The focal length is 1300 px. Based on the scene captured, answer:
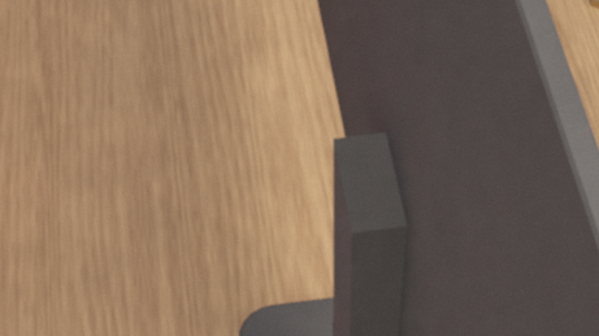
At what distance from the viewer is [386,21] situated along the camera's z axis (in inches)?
22.85

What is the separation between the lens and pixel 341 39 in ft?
2.524

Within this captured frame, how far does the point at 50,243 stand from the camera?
0.920m

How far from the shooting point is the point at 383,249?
0.593 m

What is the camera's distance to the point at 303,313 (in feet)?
2.848

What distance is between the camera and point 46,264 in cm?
90.9

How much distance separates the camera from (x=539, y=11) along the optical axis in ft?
1.123

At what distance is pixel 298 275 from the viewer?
89.9 cm

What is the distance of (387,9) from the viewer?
1.878ft
